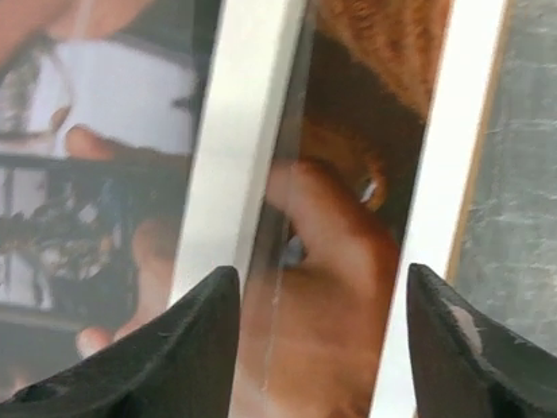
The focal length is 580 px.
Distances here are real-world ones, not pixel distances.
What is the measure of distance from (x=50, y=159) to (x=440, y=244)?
154mm

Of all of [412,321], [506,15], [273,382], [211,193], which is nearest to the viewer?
[412,321]

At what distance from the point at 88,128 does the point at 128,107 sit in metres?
0.019

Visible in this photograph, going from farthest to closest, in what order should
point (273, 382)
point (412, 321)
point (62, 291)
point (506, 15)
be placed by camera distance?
point (62, 291)
point (273, 382)
point (506, 15)
point (412, 321)

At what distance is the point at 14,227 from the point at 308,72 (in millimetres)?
139

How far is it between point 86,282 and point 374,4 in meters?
0.156

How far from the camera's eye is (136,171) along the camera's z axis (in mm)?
229

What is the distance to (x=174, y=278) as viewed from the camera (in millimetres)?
224

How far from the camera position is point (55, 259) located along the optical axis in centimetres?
24.7

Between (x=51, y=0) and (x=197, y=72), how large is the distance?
0.062m

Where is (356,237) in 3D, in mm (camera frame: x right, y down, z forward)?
(28, 10, 208)

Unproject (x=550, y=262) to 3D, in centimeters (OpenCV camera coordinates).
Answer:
(9.6, 1.9, 19.7)

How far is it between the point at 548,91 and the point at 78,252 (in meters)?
0.188

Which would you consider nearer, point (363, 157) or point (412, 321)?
point (412, 321)

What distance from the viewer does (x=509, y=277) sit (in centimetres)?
20.2

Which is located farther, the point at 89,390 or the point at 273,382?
the point at 273,382

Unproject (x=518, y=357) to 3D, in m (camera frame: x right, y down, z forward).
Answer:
(0.036, 0.022, 0.084)

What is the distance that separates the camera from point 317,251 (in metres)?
0.213

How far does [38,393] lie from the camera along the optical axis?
78 millimetres

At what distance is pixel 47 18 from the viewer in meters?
0.225

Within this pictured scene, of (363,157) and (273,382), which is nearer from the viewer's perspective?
(363,157)

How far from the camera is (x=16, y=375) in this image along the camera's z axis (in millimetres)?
263

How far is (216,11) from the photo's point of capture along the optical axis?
0.678 feet
